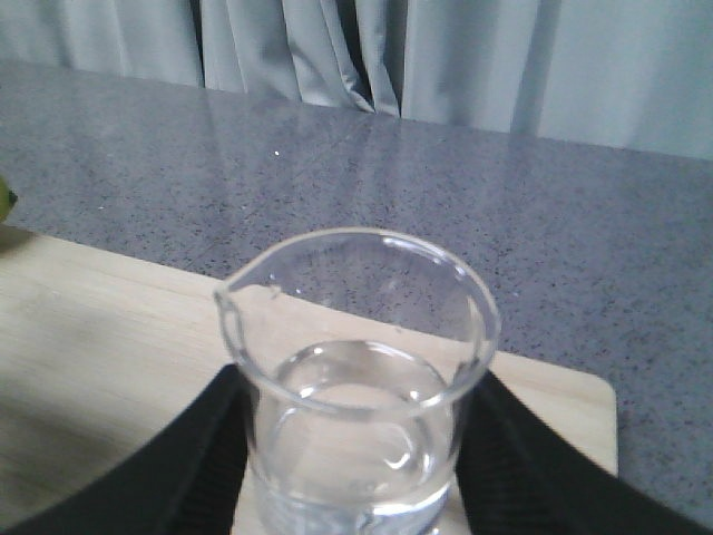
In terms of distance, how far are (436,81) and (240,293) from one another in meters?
0.450

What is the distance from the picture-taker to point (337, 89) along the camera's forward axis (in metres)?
0.561

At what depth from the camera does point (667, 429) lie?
0.714 feet

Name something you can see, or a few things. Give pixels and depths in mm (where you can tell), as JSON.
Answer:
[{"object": "small clear glass beaker", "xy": [359, 373]}, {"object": "pale grey curtain", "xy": [468, 57], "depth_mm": 512}]

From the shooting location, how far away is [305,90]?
583 millimetres

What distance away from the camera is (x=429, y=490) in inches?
4.58

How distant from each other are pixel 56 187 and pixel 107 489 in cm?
37.5

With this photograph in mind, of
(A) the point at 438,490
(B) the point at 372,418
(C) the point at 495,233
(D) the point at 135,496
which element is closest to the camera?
(D) the point at 135,496

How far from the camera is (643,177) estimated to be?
431mm

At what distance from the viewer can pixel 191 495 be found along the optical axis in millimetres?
74

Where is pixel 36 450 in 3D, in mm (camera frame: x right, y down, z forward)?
(-106, 64, 180)

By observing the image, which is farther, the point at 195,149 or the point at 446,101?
the point at 446,101

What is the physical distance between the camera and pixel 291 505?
0.356 feet

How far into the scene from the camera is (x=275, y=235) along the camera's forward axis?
342 millimetres

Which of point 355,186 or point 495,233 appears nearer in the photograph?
point 495,233

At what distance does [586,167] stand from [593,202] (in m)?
0.066

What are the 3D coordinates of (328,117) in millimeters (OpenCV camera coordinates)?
(-32, -138, 544)

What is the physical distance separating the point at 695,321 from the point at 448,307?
160mm
